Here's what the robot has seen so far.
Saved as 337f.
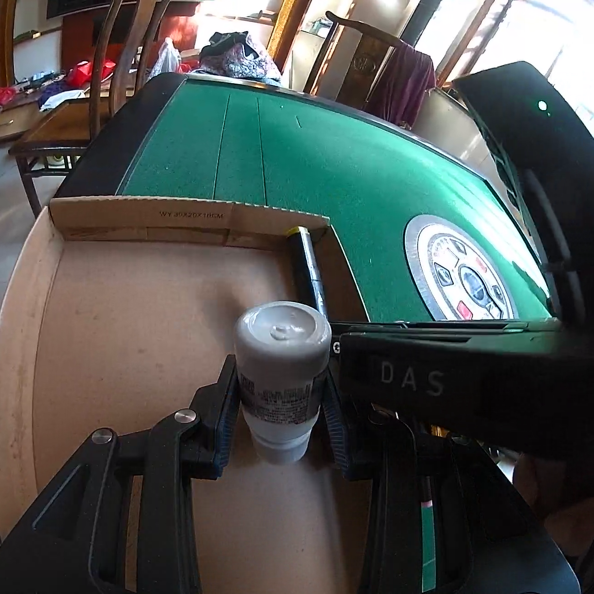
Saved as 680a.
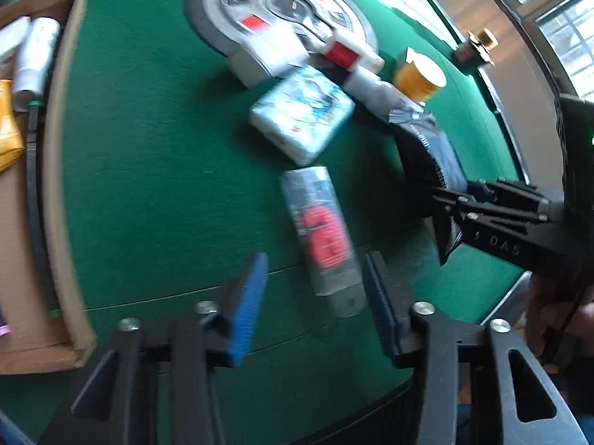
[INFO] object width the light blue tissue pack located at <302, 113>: 6 centimeters
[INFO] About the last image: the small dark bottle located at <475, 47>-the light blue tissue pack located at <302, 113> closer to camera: The light blue tissue pack
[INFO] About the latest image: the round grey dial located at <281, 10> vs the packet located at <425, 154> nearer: The packet
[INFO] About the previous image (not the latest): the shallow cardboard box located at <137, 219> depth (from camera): 16 centimeters
